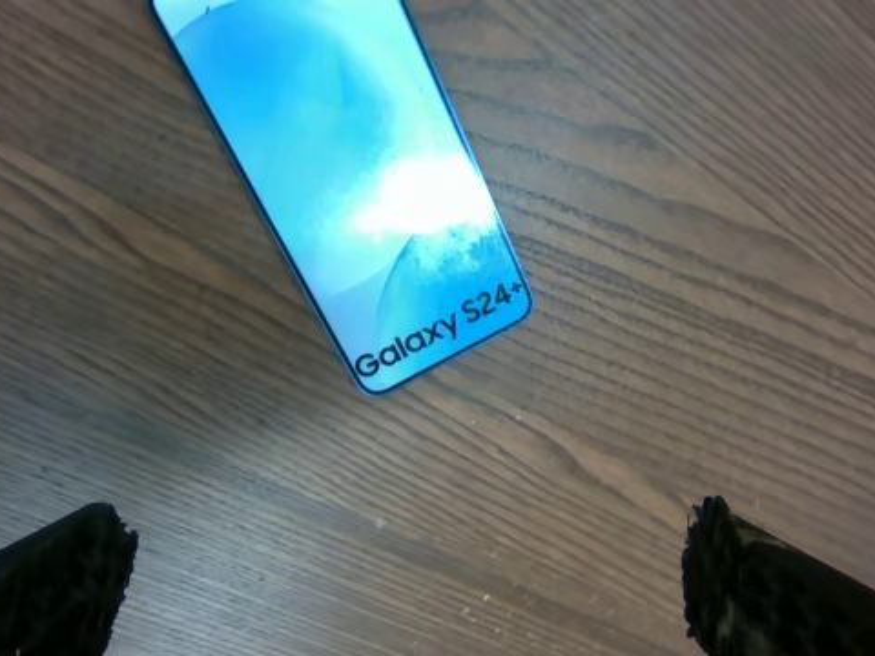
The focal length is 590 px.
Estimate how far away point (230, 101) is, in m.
0.19
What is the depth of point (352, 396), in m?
0.23
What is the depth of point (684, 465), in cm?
27.0
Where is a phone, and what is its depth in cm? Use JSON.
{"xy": [310, 70], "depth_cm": 19.3}
